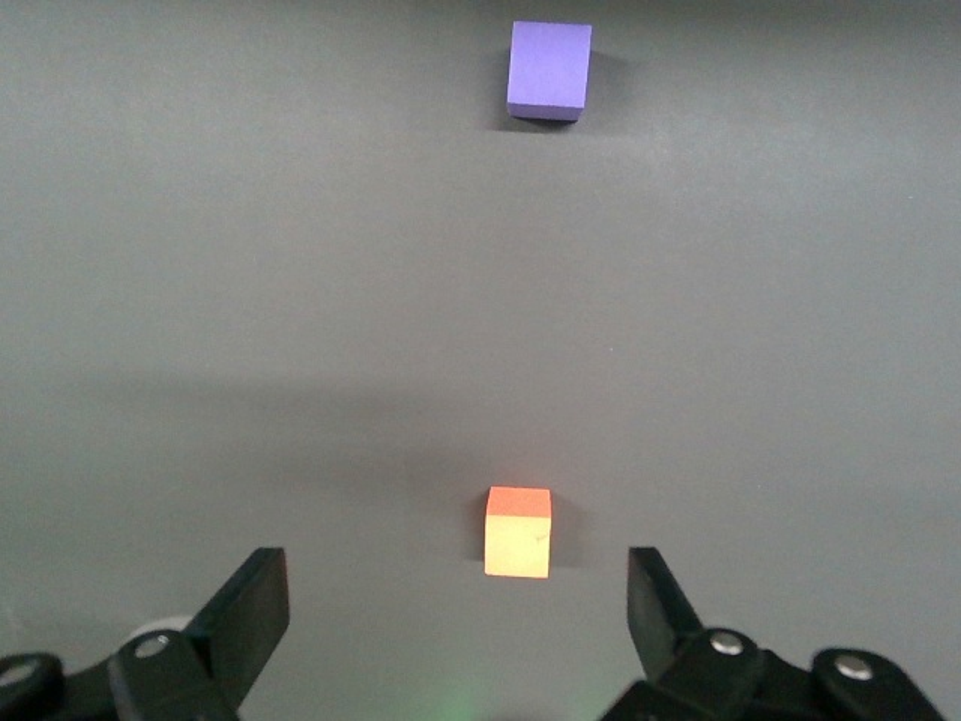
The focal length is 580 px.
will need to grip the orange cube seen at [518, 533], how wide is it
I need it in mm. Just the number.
62
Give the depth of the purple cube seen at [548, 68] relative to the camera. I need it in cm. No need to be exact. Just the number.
45
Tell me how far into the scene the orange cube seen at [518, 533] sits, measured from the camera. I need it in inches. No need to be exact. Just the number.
21
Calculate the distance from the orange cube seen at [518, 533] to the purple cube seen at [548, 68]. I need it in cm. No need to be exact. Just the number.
40
